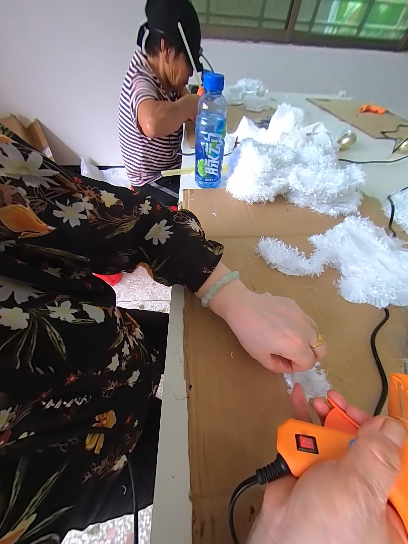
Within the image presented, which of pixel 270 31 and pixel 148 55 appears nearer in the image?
pixel 148 55

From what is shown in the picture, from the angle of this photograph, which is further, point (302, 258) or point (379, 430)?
point (302, 258)

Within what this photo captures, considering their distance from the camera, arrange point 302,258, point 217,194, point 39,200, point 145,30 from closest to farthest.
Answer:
point 39,200, point 302,258, point 217,194, point 145,30

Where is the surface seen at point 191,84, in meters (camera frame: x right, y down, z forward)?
(-0.090, -1.366, 1.269)

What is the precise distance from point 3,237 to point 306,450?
0.961 ft

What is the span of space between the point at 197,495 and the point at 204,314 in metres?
0.18

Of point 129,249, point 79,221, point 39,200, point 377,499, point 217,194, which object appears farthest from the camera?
point 217,194

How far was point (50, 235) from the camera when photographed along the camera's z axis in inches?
5.88

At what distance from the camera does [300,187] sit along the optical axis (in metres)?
0.39

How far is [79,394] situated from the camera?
18.4 centimetres

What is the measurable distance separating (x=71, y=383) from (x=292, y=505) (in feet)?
0.67

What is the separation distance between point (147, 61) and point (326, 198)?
2.973ft

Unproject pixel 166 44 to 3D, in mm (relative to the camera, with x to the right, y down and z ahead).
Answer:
(-154, -927, 710)

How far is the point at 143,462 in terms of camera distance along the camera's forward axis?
0.33m

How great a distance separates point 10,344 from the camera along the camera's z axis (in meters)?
0.13

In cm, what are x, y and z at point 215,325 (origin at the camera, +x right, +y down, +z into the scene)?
(1.7, 7.8, 25.5)

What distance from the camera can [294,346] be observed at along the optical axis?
17.8 cm

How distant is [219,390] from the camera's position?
0.22 m

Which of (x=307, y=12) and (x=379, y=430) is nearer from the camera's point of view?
(x=379, y=430)

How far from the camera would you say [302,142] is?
537 millimetres

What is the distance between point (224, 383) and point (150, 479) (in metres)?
0.28

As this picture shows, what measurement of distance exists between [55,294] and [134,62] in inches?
39.05

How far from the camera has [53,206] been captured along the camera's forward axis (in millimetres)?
151
